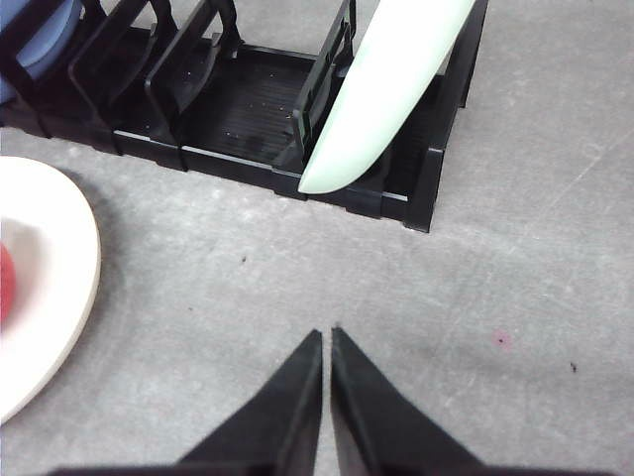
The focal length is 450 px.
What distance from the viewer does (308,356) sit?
10.6cm

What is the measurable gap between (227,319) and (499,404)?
0.514 ft

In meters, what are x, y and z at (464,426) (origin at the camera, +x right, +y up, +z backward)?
(0.070, -0.096, -0.228)

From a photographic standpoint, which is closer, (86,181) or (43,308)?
(43,308)

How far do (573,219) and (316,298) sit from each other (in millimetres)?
163

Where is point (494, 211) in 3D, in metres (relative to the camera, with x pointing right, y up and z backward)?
(0.106, 0.016, -0.282)

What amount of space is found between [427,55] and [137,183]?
0.238 m

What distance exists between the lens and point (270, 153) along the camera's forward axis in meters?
0.315

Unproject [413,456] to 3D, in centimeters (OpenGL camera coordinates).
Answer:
(1.3, -3.3, -6.9)

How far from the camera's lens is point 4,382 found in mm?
263

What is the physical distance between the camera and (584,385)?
23.1 centimetres

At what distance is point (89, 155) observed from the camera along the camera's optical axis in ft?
1.115

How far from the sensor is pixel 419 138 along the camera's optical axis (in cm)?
25.2

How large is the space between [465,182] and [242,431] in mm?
252

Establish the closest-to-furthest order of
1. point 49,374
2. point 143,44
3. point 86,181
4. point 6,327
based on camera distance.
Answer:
point 49,374
point 6,327
point 86,181
point 143,44

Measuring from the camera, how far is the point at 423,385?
239 millimetres

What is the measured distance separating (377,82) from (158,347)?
0.197 meters

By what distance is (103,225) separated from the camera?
0.309 metres

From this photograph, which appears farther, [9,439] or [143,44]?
[143,44]

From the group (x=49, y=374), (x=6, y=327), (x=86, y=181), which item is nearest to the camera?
(x=49, y=374)

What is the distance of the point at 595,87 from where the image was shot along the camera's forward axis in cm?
31.9

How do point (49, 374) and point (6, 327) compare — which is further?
point (6, 327)
